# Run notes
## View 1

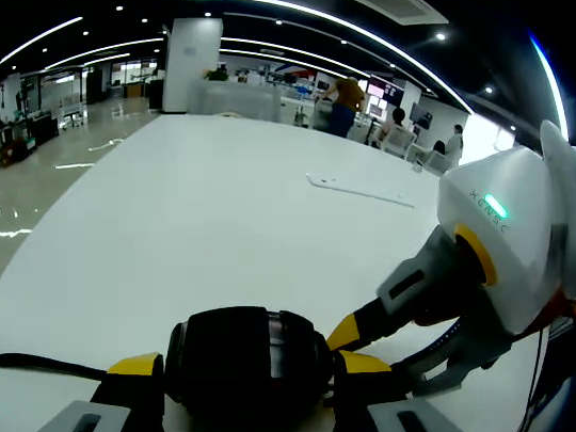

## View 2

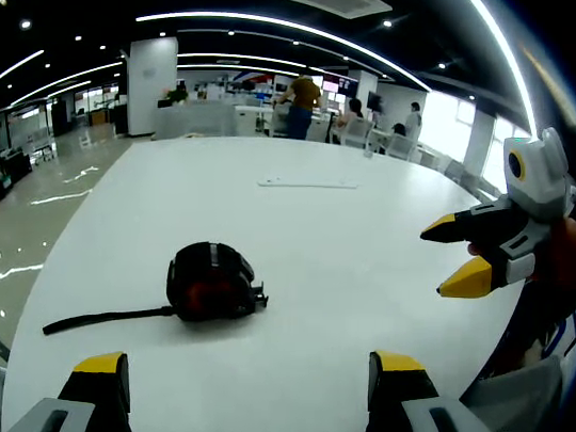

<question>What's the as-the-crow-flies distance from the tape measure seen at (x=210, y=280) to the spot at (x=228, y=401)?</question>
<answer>0.12 meters</answer>
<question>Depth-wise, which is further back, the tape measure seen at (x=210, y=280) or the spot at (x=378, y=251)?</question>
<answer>the spot at (x=378, y=251)</answer>
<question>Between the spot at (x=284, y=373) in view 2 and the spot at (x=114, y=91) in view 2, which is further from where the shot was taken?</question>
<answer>the spot at (x=114, y=91) in view 2</answer>
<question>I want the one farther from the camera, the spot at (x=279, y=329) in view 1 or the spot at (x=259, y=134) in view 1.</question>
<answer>the spot at (x=259, y=134) in view 1</answer>
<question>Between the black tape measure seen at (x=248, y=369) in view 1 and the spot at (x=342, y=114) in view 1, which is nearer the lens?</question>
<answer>the black tape measure seen at (x=248, y=369) in view 1</answer>
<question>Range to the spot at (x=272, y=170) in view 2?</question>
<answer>0.66 meters</answer>
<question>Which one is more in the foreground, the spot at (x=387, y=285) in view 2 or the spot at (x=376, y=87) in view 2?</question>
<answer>the spot at (x=387, y=285) in view 2</answer>
